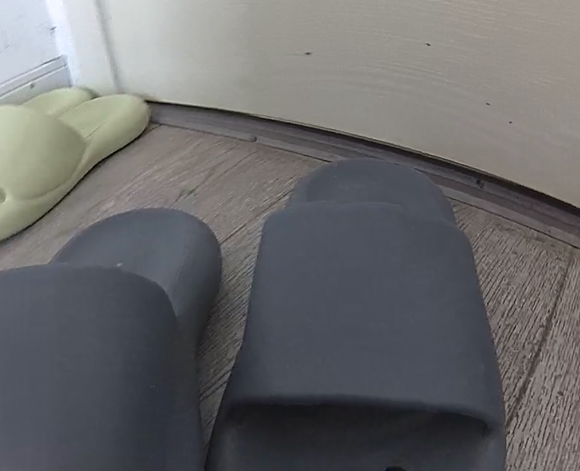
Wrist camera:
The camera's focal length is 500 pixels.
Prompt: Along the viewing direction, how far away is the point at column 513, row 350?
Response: roughly 22.9 centimetres

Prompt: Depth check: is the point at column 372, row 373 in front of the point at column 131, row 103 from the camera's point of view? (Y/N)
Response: Y

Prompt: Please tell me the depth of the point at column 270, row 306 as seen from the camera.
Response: roughly 15.2 centimetres

